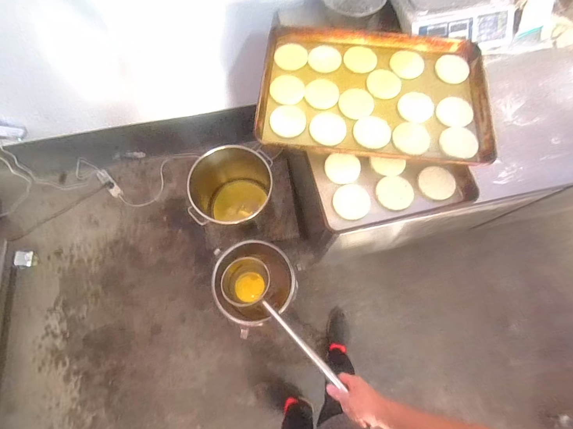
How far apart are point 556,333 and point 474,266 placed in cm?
50.0

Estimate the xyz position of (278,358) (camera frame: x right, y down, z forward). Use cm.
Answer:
(-3.9, 67.6, 131.9)

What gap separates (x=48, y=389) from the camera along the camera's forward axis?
1.311m

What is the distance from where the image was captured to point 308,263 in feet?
4.792

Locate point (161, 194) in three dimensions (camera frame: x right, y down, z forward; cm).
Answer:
(-70.7, -11.4, 159.6)

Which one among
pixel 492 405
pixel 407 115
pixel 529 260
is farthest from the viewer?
pixel 529 260

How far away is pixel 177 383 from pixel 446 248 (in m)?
1.452

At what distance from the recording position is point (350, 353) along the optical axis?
1.374 meters

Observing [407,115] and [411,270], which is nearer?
[407,115]

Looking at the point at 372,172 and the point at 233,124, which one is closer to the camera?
the point at 372,172

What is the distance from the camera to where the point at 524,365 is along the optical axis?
1.326 metres

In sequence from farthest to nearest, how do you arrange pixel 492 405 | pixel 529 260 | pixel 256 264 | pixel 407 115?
pixel 529 260, pixel 492 405, pixel 256 264, pixel 407 115

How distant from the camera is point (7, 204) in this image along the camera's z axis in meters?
1.507

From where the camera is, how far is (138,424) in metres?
1.259

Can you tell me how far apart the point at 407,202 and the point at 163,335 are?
1278 millimetres

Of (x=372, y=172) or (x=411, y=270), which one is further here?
(x=411, y=270)

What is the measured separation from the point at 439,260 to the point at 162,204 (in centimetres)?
150.9

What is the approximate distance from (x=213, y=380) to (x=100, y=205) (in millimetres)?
1091

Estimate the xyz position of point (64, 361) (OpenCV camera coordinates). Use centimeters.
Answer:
(-105.4, 69.9, 133.6)

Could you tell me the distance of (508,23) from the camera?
86.4 cm

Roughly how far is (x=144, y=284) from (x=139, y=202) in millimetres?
450

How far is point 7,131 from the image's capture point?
1.216 metres

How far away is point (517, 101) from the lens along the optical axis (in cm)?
83.8
